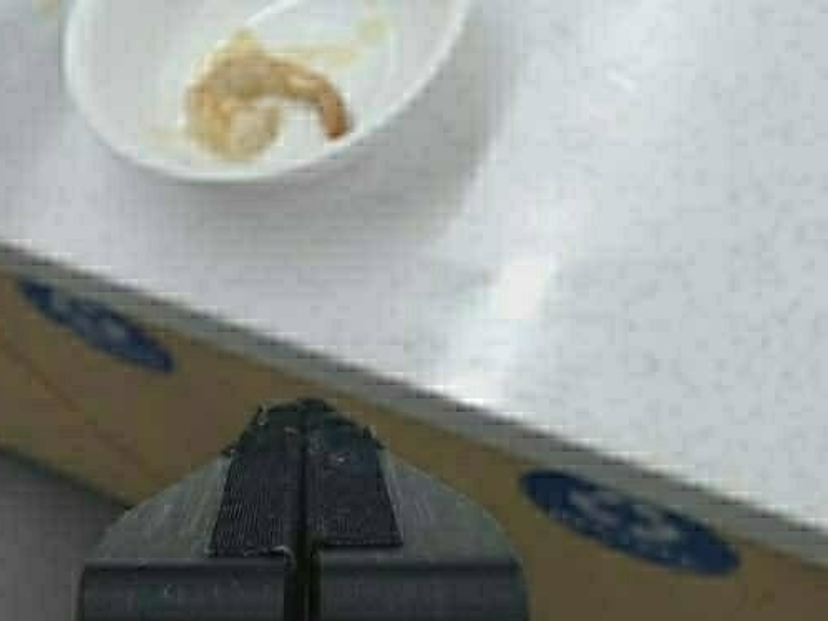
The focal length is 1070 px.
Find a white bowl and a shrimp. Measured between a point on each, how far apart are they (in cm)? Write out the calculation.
White bowl: pixel (133, 50), depth ~ 40.3 cm
Shrimp: pixel (233, 120), depth ~ 39.7 cm
Offset across the image ~ 4.8 cm
Depth offset = 40.3 - 39.7 = 0.6 cm
Total distance = sqrt(offset across the image**2 + depth offset**2) = sqrt(4.8**2 + 0.6**2) = 4.8 cm
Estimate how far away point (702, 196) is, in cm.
35.4
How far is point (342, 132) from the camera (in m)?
0.39
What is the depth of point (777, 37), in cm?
37.1
